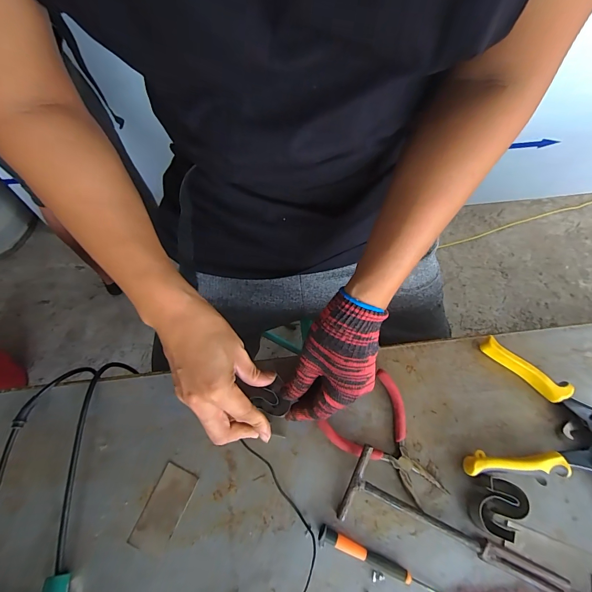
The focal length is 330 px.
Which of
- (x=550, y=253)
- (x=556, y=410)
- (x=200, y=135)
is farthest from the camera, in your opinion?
(x=550, y=253)

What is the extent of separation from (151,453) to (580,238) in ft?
5.731

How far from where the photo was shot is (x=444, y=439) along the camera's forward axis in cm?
38.1

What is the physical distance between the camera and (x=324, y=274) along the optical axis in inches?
18.58

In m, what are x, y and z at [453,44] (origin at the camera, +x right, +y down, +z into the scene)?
(0.104, -0.165, 0.216)

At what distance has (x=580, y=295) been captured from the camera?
1.283 metres

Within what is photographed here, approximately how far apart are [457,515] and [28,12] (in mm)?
576

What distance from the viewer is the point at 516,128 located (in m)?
0.284

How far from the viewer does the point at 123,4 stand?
194mm

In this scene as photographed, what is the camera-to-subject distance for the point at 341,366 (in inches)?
12.49

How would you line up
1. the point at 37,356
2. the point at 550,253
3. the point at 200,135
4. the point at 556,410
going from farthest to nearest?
1. the point at 550,253
2. the point at 37,356
3. the point at 556,410
4. the point at 200,135

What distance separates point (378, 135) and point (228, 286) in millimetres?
276

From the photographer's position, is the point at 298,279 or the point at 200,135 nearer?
the point at 200,135

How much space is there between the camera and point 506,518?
0.339 metres

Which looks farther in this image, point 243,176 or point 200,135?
point 243,176

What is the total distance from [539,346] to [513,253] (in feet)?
3.696

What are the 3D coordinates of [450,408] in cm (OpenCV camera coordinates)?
(18.6, 13.5, 39.5)

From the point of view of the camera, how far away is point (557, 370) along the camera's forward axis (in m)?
0.410

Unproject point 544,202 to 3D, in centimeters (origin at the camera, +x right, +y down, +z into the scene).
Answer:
(110.3, -41.6, 145.7)

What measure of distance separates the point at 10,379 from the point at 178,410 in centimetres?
105.4

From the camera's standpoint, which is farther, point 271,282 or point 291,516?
point 271,282

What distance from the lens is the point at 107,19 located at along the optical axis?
8.10 inches

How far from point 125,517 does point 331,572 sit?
221 millimetres
